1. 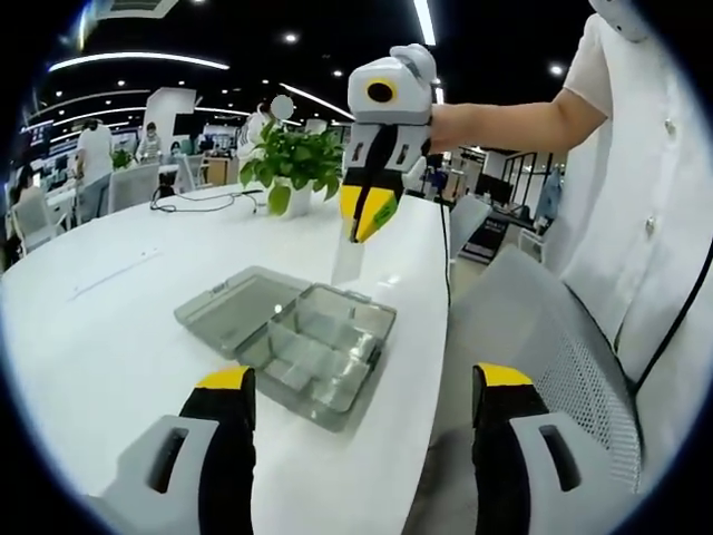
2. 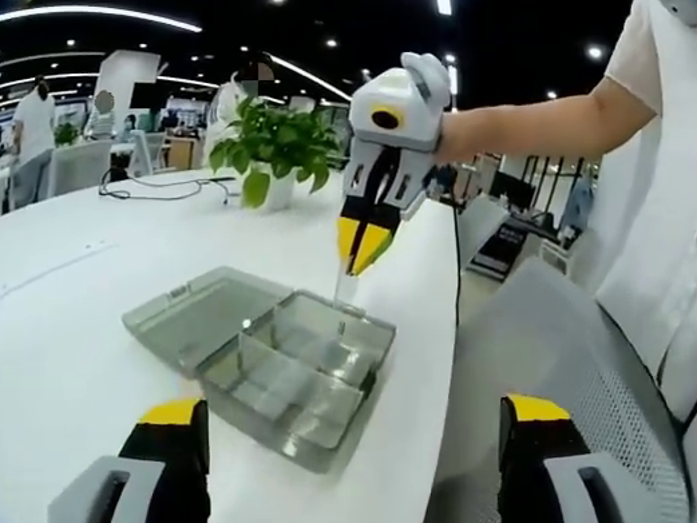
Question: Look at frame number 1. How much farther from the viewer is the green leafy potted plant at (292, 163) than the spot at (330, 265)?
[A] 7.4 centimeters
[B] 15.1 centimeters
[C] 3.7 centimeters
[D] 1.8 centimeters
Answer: [B]

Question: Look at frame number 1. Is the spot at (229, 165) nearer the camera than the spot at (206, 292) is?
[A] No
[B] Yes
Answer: [A]

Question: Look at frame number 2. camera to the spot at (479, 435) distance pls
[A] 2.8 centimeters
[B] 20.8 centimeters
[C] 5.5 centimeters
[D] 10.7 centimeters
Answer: [B]

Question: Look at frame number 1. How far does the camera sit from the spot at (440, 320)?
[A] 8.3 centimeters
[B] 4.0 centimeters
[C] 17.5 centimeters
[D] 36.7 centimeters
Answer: [D]

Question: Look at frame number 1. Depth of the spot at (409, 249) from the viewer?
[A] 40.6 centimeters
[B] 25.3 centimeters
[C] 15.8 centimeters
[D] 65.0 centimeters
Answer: [D]

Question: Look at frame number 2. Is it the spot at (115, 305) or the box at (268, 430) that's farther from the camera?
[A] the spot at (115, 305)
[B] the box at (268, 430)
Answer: [A]

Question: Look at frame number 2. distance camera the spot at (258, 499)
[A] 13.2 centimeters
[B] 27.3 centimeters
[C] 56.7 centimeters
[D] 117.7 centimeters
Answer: [A]

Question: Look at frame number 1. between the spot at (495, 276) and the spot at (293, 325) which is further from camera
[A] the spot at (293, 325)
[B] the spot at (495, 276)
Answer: [B]

